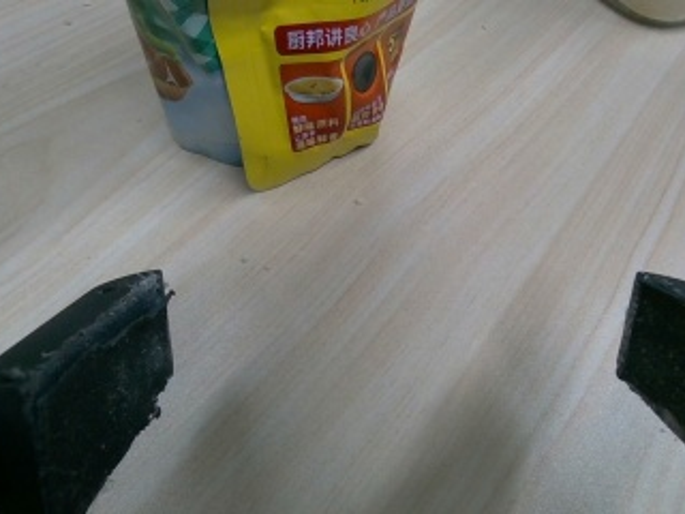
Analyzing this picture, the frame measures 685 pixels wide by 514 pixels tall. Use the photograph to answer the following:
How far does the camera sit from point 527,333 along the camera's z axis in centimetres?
12.5

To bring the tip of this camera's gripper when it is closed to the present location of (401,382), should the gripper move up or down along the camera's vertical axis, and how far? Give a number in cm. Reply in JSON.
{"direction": "down", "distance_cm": 2.5}

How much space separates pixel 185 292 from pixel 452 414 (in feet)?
0.25

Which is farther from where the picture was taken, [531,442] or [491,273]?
[491,273]

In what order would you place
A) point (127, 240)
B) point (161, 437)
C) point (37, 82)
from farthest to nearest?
1. point (37, 82)
2. point (127, 240)
3. point (161, 437)

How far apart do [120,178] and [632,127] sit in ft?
0.59

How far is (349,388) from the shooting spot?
0.380 ft

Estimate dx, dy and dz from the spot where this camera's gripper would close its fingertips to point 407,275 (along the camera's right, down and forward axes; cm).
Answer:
(0.6, -0.1, 2.0)

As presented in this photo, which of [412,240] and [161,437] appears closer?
[161,437]

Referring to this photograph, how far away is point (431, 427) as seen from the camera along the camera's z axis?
0.11m

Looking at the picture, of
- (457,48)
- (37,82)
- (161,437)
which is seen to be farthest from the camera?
(457,48)

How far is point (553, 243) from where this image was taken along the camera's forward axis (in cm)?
14.1

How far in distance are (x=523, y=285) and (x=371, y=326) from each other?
46mm

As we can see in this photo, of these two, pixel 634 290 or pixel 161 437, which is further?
pixel 161 437

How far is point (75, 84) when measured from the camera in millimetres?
164

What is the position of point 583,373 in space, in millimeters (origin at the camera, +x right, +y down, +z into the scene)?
(63, 31, 120)

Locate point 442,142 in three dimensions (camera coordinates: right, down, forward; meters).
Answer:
(0.034, -0.040, 0.160)

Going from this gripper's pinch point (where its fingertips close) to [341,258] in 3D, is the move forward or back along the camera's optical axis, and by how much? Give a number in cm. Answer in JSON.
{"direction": "forward", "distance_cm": 2.2}

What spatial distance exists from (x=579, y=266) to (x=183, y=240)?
0.384ft

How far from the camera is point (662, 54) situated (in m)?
0.19

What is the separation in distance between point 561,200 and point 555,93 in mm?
53

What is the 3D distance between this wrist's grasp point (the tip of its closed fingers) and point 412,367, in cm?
2.4

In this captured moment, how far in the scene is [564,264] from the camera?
137 mm

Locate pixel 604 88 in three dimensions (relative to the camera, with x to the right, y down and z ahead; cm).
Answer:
(10.3, -6.6, 17.9)

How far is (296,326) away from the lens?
0.12 metres

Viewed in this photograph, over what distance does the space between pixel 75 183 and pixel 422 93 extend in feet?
0.40

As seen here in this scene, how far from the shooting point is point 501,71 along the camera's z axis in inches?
7.11
